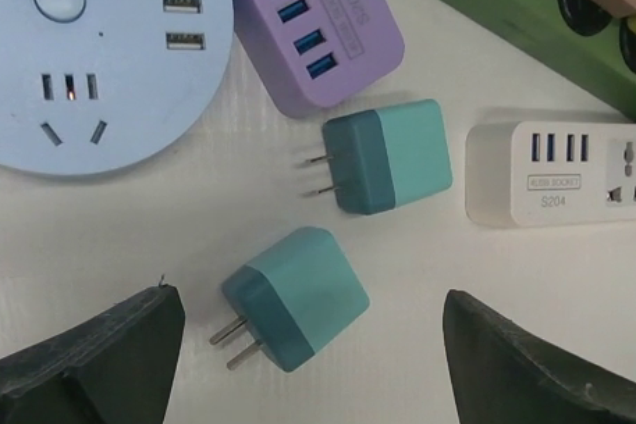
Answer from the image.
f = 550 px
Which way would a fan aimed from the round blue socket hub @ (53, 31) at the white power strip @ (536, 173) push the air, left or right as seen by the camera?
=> right
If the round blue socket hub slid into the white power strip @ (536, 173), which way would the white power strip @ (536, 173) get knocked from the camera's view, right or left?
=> right
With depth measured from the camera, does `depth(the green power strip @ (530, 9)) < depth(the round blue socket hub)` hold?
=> no
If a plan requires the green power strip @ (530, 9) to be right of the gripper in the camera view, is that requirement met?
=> yes
